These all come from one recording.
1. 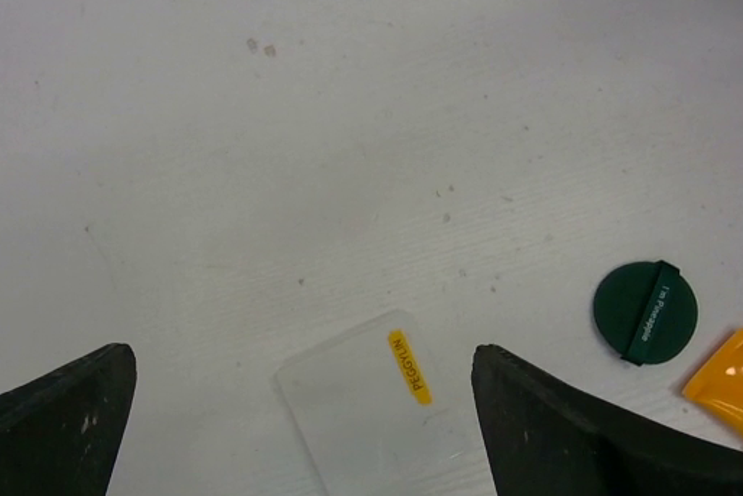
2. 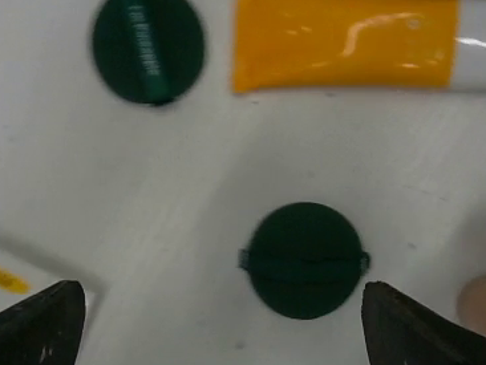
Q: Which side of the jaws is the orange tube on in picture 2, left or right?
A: right
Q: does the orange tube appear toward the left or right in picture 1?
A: right
